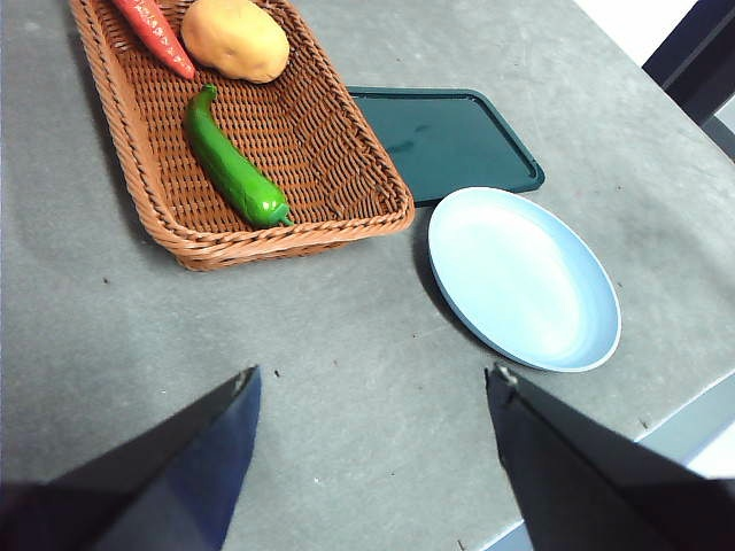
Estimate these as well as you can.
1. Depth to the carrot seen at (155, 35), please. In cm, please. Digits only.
42.4
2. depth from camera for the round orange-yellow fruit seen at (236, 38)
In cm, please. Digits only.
43.7
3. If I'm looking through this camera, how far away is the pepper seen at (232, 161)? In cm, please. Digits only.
37.7
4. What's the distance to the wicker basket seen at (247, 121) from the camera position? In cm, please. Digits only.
45.5
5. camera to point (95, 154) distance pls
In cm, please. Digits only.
38.7
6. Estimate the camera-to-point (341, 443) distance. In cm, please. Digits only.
33.3
